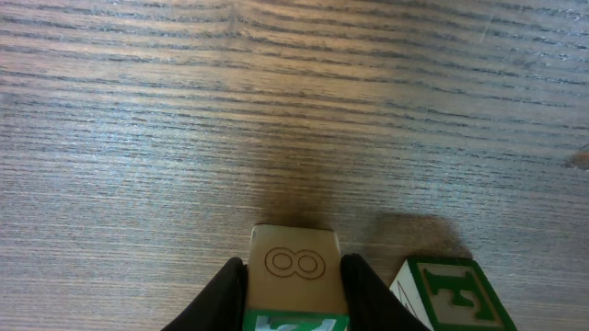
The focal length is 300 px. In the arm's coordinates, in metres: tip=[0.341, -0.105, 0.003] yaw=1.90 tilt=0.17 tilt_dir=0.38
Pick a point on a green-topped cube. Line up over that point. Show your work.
Green-topped cube: pixel (294, 262)
Going straight down, the gripper lands at: (292, 272)
Gap right in the picture ≈ 0.001 m
Gap up in the picture ≈ 0.006 m
Picture right, in the arm's axes = (cos(yaw), sin(yaw)) = (cos(1.90), sin(1.90)) = (-0.323, 0.946)
Picture up, in the arm's axes = (-sin(yaw), cos(yaw)) = (-0.946, -0.323)
Move = gap right × picture right + gap up × picture up = 0.001 × (-0.323, 0.946) + 0.006 × (-0.946, -0.323) = (-0.006, -0.001) m
New position = tip + move = (0.341, -0.105) + (-0.006, -0.001) = (0.335, -0.106) m
Length of the move = √((-0.006)² + (-0.001)²) = 0.006 m
Lined up before the move (within 0.02 m)? 0.006 < 0.02, so yes
